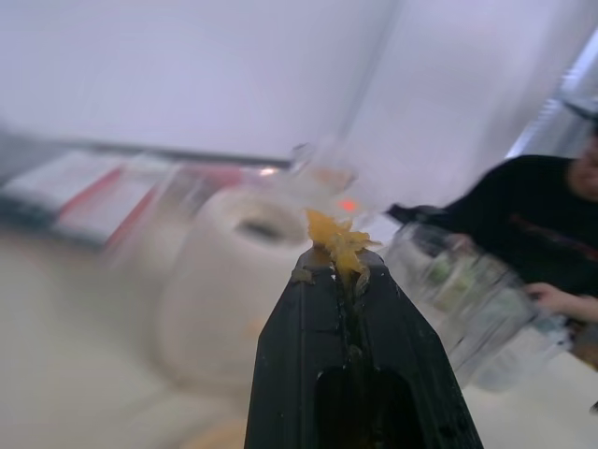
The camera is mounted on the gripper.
Operator: Could you check which is nearer to the camera, the surface at (397, 296) or the surface at (94, 176)?
Robot: the surface at (397, 296)
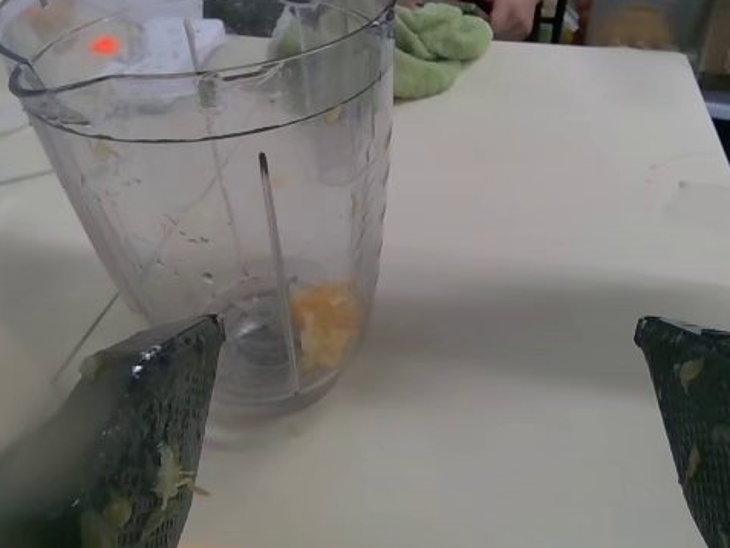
Operator: Could you check which is nearer to the camera, the surface at (196, 164) or the surface at (120, 381)?
Robot: the surface at (120, 381)
